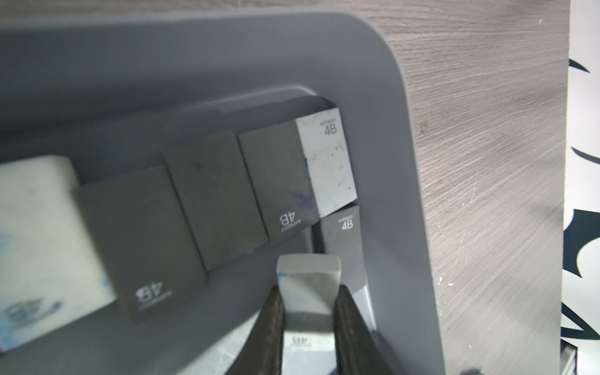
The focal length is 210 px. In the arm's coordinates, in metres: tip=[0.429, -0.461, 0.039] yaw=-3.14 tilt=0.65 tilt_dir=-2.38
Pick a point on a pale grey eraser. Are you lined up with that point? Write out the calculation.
Pale grey eraser: pixel (308, 272)
Spot straight below the gripper: (305, 298)
Offset right in the picture ≈ -0.008 m
Offset up in the picture ≈ 0.020 m
Picture right, in the arm's axes = (cos(yaw), sin(yaw)) = (cos(-3.14), sin(-3.14)) = (-1.000, -0.002)
Picture up, in the arm's axes = (-sin(yaw), cos(yaw)) = (0.002, -1.000)
Move = offset right × picture right + offset up × picture up = -0.008 × (-1.000, -0.002) + 0.020 × (0.002, -1.000) = (0.008, -0.020) m
Goal = tip + move = (0.429, -0.461) + (0.008, -0.020) = (0.437, -0.481) m
Length of the move = √(0.008² + (-0.020)²) = 0.022 m
Lined up (within 0.02 m)? 0.022 ≥ 0.02, so no
